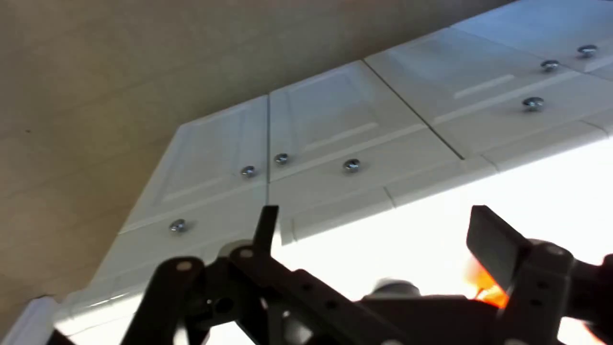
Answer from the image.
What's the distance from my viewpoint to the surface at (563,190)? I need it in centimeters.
Depth: 53.1 cm.
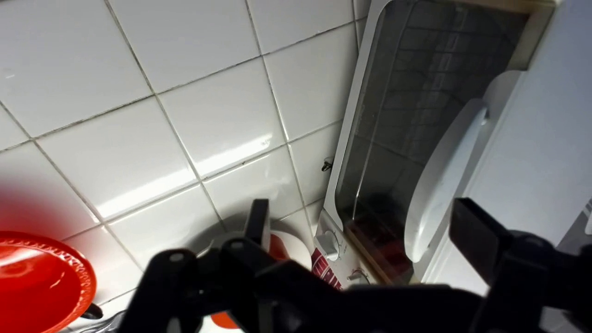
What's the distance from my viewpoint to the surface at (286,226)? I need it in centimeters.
Depth: 49.5 cm.
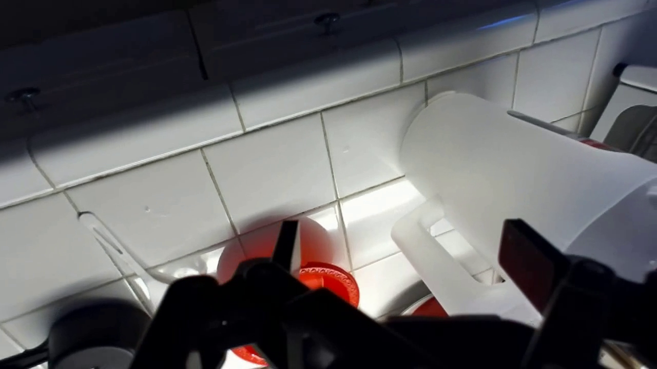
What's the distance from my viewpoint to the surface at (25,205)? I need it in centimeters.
Depth: 29.9 cm.
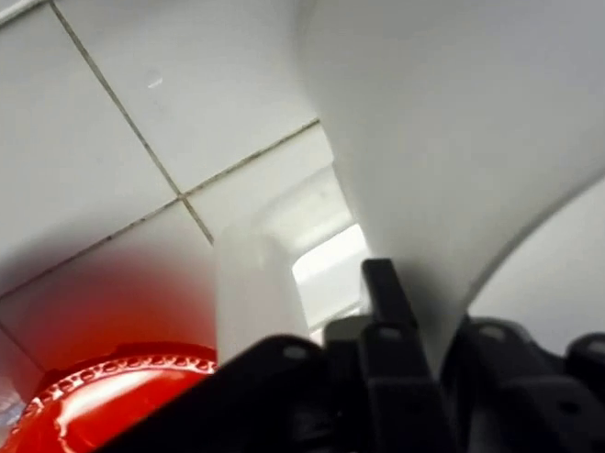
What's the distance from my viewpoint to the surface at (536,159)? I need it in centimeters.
Depth: 13.1 cm.
